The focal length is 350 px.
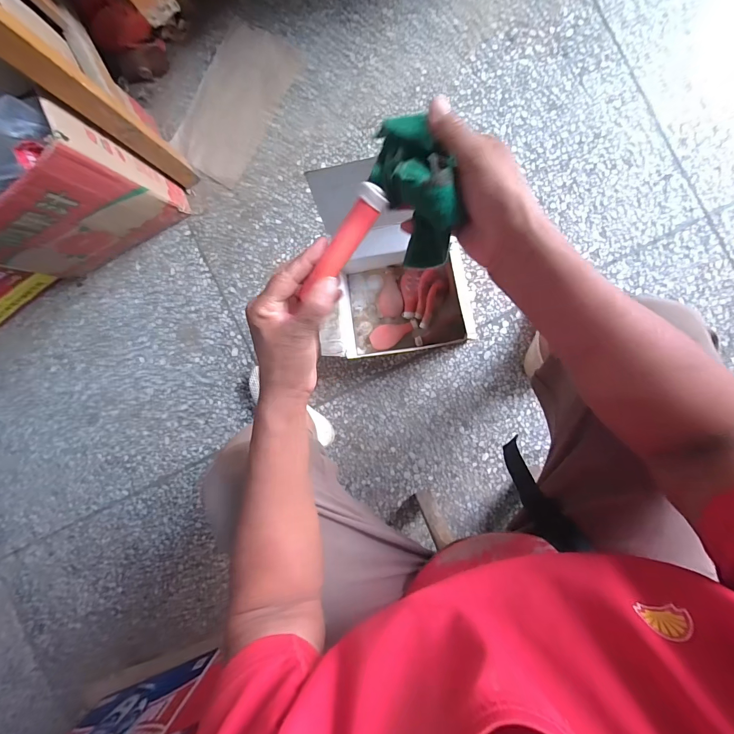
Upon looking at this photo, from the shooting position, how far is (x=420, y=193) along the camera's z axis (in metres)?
0.259

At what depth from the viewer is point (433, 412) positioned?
77.7 centimetres

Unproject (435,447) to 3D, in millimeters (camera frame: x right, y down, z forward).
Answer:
(153, 179, 781)

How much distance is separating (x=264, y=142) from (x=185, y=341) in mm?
505

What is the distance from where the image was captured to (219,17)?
2.640ft

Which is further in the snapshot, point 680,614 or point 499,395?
point 499,395

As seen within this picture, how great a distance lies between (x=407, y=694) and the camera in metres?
0.202

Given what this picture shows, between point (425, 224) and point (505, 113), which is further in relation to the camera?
point (505, 113)

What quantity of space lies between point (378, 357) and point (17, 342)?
0.977m

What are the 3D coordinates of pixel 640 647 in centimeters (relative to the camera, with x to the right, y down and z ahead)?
(13.9, 14.2, 17.6)

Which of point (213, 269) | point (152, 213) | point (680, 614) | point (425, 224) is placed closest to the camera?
point (680, 614)

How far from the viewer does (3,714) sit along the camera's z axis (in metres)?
1.041

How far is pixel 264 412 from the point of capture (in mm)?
297

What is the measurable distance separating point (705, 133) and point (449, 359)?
2.129 feet

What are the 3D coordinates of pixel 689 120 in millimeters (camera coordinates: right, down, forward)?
(627, -479, 677)

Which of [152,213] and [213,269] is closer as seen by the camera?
[152,213]

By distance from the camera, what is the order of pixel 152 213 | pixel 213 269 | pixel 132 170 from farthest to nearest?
pixel 213 269 > pixel 152 213 > pixel 132 170

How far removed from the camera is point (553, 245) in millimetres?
244

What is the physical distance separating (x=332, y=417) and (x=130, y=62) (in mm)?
950

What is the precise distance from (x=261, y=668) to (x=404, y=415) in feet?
1.874

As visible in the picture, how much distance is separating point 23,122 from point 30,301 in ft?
1.836

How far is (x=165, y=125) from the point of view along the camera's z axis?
82.9cm

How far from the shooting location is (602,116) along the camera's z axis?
70.3 centimetres
